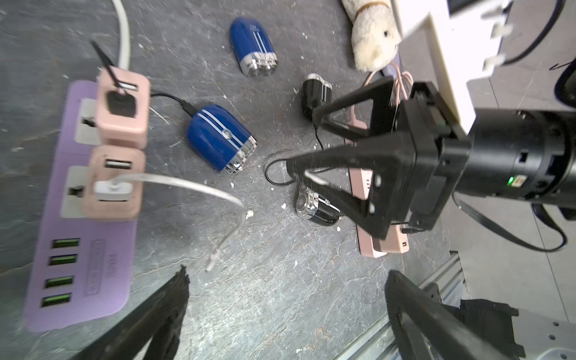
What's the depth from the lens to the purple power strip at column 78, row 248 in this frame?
13.4 cm
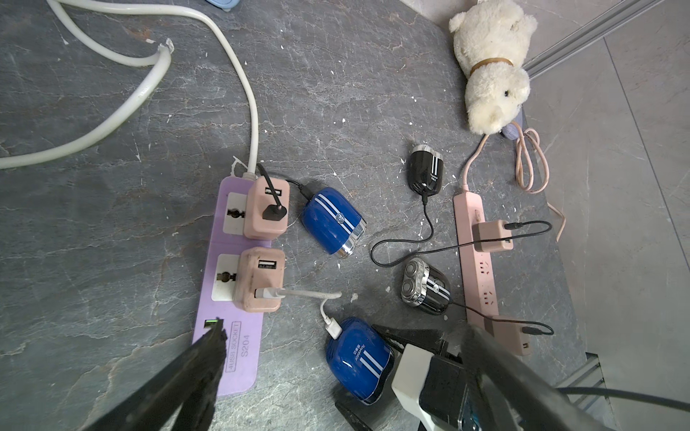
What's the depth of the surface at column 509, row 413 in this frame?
7.1 cm
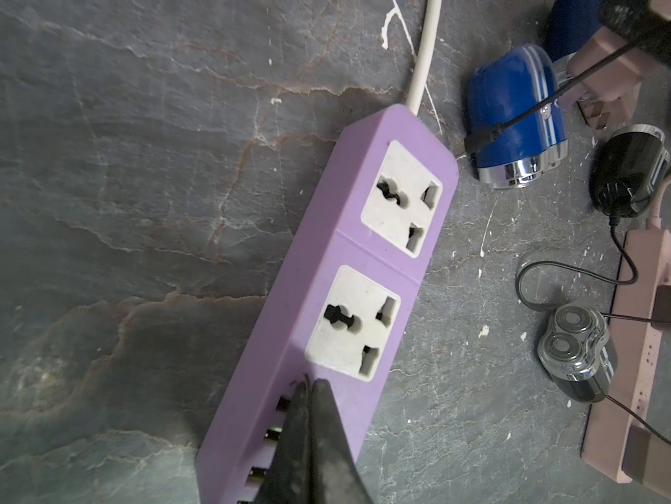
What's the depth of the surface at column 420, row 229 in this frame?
12.3 cm
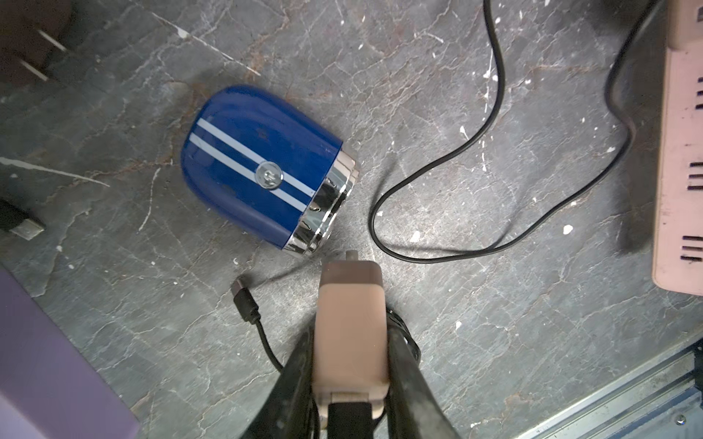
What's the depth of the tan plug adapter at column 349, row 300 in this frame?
9.3 cm
